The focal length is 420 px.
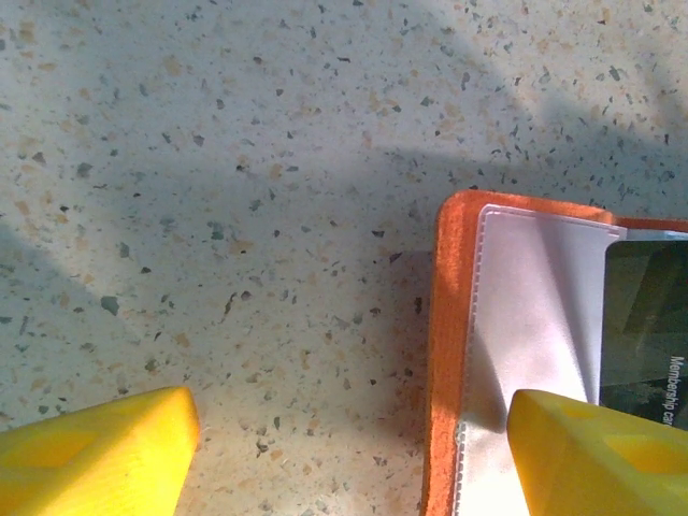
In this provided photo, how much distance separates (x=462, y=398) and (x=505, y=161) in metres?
0.066

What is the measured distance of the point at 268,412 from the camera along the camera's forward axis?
99 millimetres

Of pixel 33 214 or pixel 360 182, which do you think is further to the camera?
pixel 360 182

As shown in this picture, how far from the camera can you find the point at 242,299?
0.319 feet

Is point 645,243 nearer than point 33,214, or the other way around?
point 33,214

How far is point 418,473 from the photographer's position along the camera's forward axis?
112 millimetres

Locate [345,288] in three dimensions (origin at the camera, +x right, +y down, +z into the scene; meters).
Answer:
(0.000, 0.008, 0.105)

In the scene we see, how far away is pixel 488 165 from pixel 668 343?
6.9 centimetres

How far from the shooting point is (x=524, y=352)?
9.9 cm

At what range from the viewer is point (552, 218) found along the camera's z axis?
9.7 cm

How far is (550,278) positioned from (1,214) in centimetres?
12.1

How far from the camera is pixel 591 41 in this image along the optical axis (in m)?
0.126

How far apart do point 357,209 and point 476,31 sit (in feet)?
0.200

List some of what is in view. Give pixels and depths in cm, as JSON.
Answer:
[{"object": "dark card", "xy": [645, 323], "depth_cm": 11.6}]

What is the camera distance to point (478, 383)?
95mm

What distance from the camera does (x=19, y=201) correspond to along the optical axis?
84 millimetres

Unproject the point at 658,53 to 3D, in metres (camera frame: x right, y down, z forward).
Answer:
(0.102, -0.066, 0.135)
